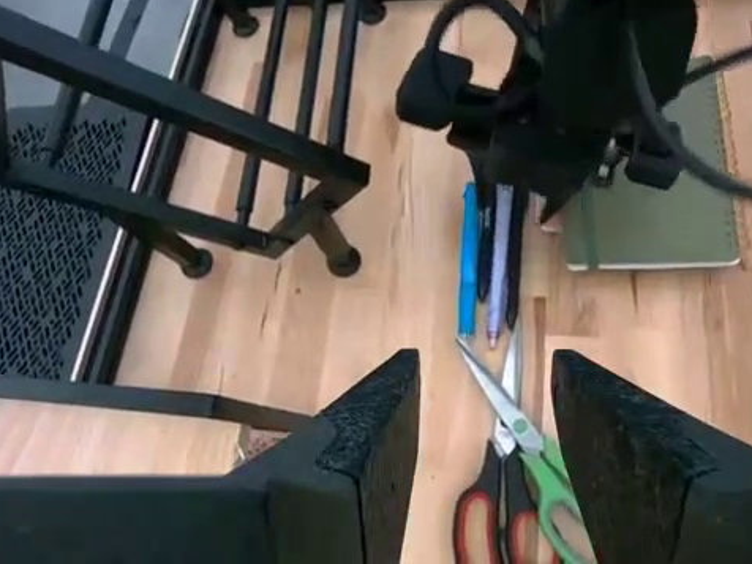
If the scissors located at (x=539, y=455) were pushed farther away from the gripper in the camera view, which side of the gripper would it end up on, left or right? right
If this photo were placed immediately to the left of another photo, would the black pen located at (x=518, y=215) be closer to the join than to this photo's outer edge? yes
